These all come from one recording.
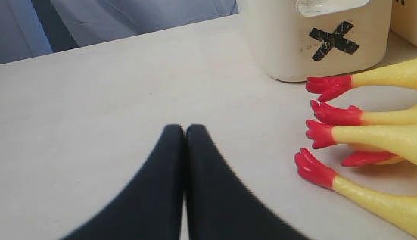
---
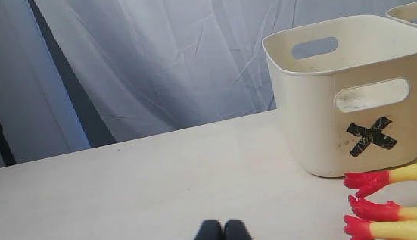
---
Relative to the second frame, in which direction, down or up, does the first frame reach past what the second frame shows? down
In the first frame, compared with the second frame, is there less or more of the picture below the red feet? more
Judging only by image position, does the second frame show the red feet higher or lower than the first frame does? lower
